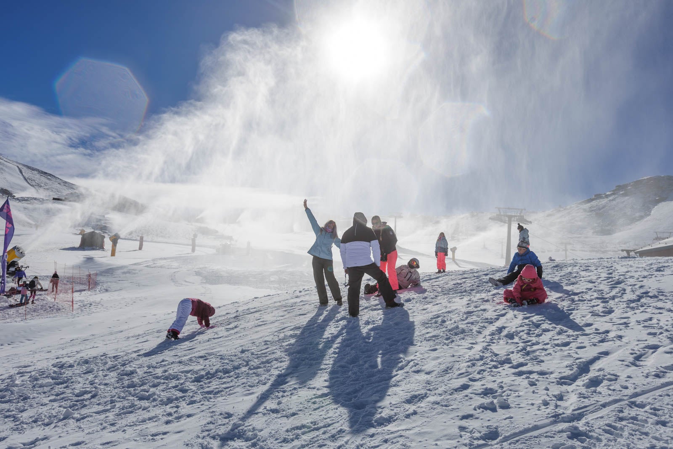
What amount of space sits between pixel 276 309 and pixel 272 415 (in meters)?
5.25

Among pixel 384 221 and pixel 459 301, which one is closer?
pixel 459 301

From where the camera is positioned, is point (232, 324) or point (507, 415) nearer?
point (507, 415)

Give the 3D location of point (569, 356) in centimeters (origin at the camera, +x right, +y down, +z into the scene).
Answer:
(248, 140, 360)

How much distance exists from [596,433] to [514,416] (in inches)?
20.6

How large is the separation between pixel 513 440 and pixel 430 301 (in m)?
4.62

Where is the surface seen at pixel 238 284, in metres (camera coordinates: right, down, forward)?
(-6.04, 3.69, 20.94)

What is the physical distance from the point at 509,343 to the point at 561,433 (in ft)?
5.84

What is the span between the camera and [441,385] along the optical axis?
3338mm

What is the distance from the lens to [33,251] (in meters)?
28.9

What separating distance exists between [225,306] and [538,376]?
966cm

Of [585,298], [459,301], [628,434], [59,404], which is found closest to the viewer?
[628,434]

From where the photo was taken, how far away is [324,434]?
9.30 feet

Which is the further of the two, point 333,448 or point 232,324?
point 232,324

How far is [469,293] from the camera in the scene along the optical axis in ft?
23.6

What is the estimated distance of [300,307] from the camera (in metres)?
8.17

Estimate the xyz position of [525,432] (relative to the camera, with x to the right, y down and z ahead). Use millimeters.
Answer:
(1395, 1533, 2502)

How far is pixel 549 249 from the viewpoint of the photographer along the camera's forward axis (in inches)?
2938

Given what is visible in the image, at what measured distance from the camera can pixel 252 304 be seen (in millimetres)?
10117

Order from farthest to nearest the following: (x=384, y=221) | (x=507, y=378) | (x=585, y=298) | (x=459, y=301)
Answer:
(x=384, y=221) > (x=459, y=301) > (x=585, y=298) > (x=507, y=378)

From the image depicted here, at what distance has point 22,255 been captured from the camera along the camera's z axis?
16.8m

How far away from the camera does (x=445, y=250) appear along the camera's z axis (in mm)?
12547

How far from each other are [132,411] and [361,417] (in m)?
2.57
